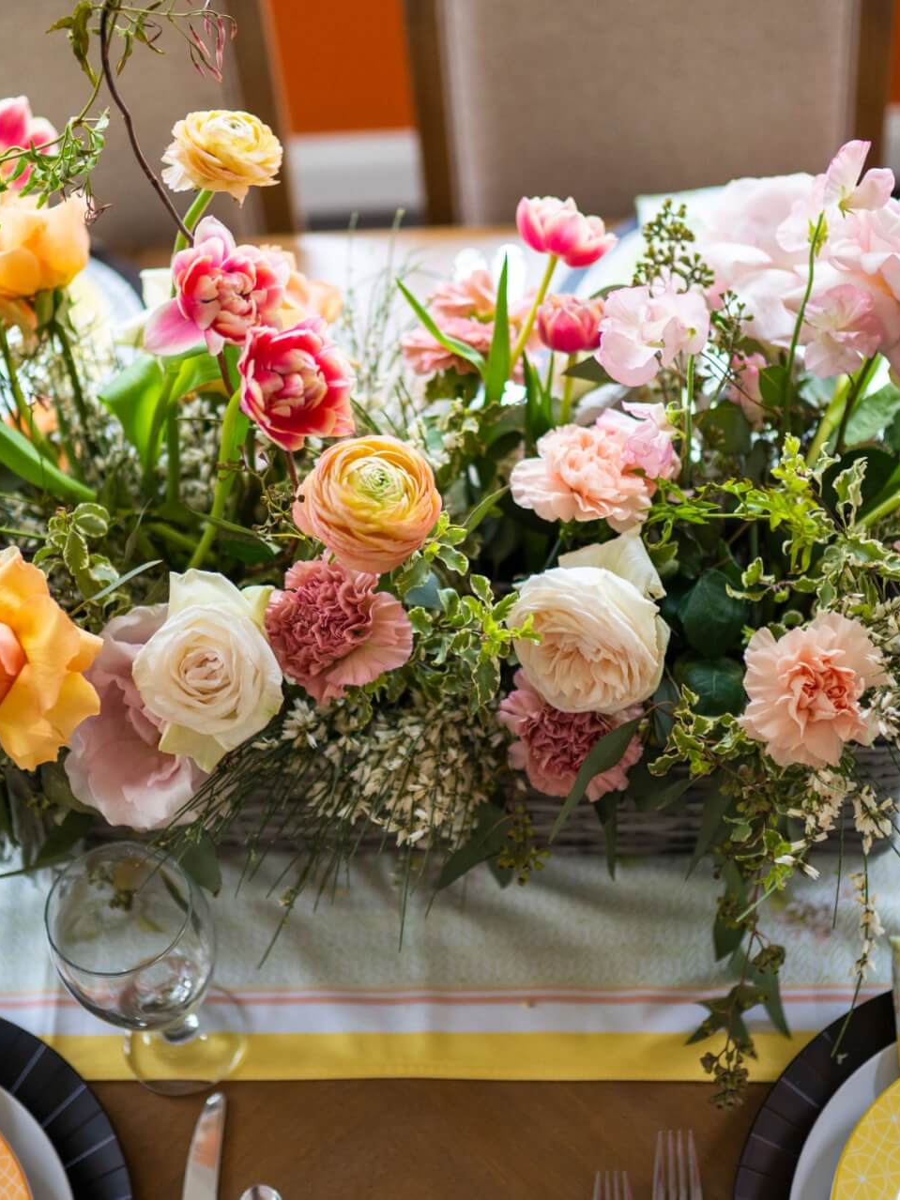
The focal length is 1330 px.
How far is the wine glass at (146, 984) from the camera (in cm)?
80.9
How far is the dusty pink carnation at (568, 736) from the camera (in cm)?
77.4
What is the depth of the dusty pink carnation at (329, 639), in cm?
69.5
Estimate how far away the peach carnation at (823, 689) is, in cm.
67.8
